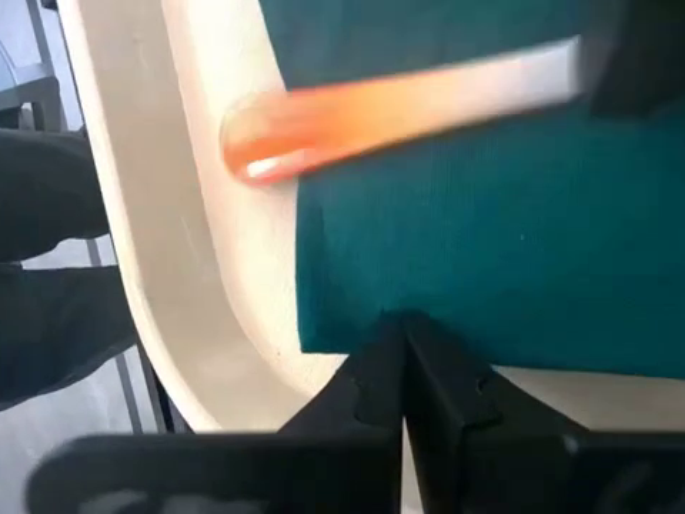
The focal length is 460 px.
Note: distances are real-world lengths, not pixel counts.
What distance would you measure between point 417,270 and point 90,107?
0.111m

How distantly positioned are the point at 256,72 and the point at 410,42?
4.9 centimetres

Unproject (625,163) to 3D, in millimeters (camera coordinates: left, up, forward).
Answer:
(-54, 18, 85)

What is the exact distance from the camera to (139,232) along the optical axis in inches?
5.67

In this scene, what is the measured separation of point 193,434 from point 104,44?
0.143m

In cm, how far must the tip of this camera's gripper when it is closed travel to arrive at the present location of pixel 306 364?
4.7

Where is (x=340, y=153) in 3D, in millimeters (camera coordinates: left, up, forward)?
(0, 26, 115)

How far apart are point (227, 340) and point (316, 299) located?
1.53 inches

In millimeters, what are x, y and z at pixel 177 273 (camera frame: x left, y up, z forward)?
(52, -5, 148)

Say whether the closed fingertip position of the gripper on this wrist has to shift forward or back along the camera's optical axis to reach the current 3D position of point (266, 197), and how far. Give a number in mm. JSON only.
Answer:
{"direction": "forward", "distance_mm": 29}

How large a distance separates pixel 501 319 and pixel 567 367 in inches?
0.71

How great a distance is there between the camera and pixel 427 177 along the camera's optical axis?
0.106 m

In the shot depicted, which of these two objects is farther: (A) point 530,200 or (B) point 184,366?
(B) point 184,366

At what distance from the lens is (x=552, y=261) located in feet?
0.321

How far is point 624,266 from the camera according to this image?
3.60 inches

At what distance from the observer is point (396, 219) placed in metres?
0.113

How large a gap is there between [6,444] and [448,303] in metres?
2.622

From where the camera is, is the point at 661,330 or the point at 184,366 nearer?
the point at 661,330

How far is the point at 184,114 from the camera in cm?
15.2

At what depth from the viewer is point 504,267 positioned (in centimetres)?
10.3

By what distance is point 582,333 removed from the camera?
10.0cm

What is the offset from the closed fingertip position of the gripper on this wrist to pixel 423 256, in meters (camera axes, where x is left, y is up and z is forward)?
(-0.005, 0.019, 0.003)

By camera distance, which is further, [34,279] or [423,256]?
[34,279]

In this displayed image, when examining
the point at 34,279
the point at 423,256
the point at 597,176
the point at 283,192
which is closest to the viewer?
the point at 597,176

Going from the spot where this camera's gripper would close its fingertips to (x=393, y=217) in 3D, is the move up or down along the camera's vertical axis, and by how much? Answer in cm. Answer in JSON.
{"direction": "up", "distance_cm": 2.8}

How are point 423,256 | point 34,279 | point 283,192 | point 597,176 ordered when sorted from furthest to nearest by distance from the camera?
point 34,279 → point 283,192 → point 423,256 → point 597,176

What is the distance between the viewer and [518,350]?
0.353 feet
